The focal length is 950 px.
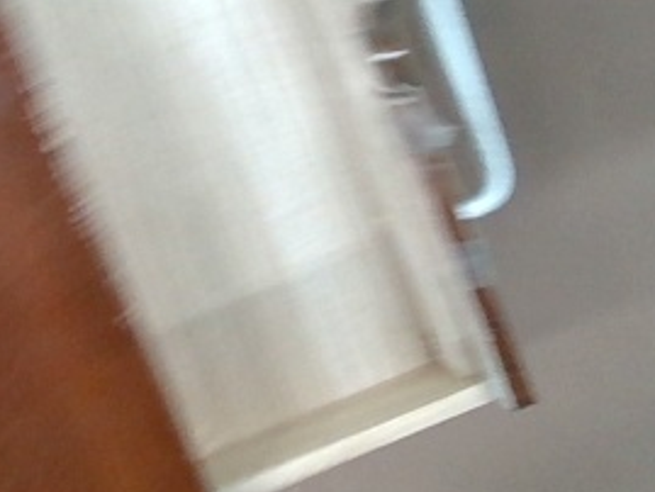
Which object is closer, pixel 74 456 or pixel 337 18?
pixel 74 456

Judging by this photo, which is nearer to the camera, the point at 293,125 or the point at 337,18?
the point at 337,18

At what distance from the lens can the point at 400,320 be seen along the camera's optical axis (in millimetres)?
470

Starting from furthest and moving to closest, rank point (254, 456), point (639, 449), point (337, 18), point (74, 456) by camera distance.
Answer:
point (639, 449), point (254, 456), point (337, 18), point (74, 456)

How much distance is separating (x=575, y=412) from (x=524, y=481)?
0.178 ft

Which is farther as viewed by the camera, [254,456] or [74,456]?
[254,456]

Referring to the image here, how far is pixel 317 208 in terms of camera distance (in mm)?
458

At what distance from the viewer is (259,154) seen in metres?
0.452

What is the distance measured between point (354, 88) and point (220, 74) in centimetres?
6.6

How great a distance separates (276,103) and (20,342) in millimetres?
168

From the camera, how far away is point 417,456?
608 mm

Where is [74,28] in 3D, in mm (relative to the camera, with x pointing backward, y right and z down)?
(-432, -119, -103)

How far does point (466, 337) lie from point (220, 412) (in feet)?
0.419

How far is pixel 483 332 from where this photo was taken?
40.4cm

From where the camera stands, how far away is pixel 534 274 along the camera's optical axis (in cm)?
59.9

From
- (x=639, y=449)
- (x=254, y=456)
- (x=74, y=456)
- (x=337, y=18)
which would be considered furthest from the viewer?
(x=639, y=449)

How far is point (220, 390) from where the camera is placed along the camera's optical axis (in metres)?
0.465

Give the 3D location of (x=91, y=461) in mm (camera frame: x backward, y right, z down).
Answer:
(-366, -93, 84)

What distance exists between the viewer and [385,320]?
46.9cm

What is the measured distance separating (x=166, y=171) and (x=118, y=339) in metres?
0.113

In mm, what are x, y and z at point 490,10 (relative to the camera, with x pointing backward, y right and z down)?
(-572, 97, -142)

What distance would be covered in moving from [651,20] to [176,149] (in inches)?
12.42

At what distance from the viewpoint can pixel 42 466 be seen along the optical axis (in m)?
0.364
